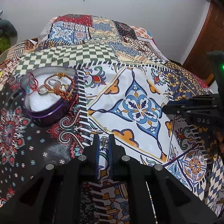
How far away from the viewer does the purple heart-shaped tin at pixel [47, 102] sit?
0.117 meters
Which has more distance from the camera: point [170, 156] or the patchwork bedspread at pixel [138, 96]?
the patchwork bedspread at pixel [138, 96]
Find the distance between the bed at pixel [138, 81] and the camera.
0.197 meters
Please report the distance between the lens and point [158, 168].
0.063 meters
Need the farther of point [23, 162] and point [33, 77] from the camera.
point [33, 77]
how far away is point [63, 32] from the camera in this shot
0.359 meters
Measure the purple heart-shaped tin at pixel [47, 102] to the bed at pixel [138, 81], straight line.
0.164 meters
